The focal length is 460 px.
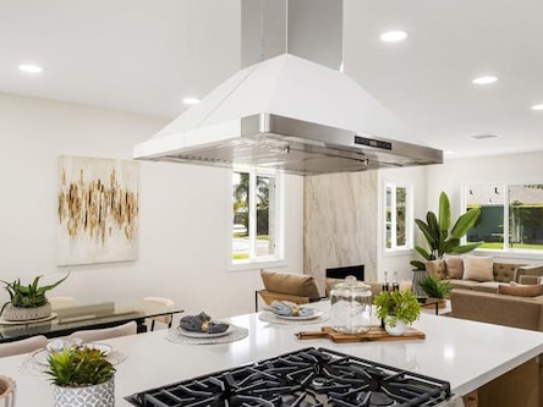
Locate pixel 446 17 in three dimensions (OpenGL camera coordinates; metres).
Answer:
(0.93, 0.98, -2.46)

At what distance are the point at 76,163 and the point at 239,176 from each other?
2.05 m

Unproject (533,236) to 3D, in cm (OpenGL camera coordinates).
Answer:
(428, -54, -744)

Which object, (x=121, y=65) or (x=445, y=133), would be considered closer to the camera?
(x=121, y=65)

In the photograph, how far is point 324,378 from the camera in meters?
1.51

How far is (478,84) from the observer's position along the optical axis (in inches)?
145

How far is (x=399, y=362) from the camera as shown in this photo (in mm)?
1715

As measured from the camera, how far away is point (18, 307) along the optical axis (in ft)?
10.1

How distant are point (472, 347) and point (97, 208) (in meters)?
3.70

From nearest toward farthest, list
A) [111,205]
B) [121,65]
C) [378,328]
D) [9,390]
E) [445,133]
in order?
[9,390], [378,328], [121,65], [111,205], [445,133]

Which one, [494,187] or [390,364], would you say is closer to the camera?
[390,364]

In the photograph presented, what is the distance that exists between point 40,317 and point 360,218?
4.81m

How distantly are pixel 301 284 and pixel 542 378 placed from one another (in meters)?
2.55

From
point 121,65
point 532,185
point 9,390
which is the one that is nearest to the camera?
point 9,390

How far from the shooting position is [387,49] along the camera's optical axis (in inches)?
115

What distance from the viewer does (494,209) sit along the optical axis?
7.98 meters

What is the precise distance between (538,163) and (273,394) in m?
7.37

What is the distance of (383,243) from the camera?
7.88m

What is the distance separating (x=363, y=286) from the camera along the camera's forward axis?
218cm

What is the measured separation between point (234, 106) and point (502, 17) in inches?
70.2

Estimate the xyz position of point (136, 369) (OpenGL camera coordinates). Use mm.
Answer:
(-480, -592, -1637)

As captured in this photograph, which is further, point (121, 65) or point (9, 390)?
point (121, 65)

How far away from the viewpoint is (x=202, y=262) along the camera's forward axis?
5294 mm
